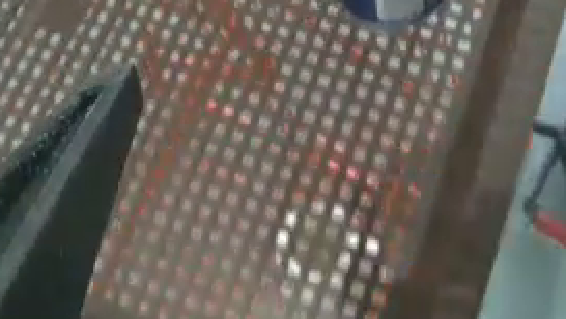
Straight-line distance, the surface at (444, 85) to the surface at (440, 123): 2.1cm.
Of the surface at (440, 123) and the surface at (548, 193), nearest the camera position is the surface at (440, 123).
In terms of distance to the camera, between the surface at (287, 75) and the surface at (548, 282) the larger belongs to the surface at (548, 282).
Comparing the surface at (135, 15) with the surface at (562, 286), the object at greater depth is the surface at (562, 286).
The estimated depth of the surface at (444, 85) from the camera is 35.1cm.
